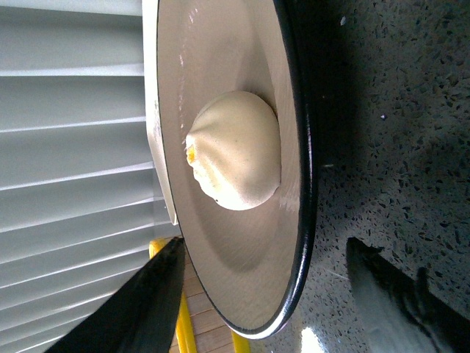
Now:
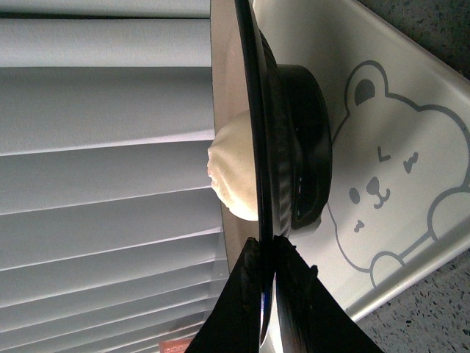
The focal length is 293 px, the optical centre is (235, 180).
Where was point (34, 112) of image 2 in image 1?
out of view
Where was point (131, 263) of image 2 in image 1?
[79, 199]
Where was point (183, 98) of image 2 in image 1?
[106, 40]
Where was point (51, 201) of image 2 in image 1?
[6, 124]
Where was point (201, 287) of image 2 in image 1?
[147, 232]
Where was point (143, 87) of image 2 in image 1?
[74, 30]
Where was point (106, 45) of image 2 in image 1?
out of view
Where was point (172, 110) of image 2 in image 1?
[97, 48]
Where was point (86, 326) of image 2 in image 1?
[42, 274]
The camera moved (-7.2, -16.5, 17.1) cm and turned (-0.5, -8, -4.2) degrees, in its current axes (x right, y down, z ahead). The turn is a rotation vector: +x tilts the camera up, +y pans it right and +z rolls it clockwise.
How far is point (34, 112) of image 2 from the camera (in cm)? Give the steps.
Match in image 1: out of view, so can't triangulate
Depth ≈ 31.9 cm
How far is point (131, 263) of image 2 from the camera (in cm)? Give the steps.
Match in image 1: (79, 199)
Lens distortion: small
Without the rotation = (79, 199) rotated by (0.5, 8, 4.2) degrees = (127, 186)
Shift in y = 186 - 263 = -77 px
Pixels from centre = 186 - 180 = 6 px
Depth = (focal length × move down - pixels from centre × move ahead) / shift = (293 × (-16.5) - 6 × 17.1) / (-77) = (-4834.5 - 102.6) / (-77) = -4937.1 / (-77) = 64.1 cm
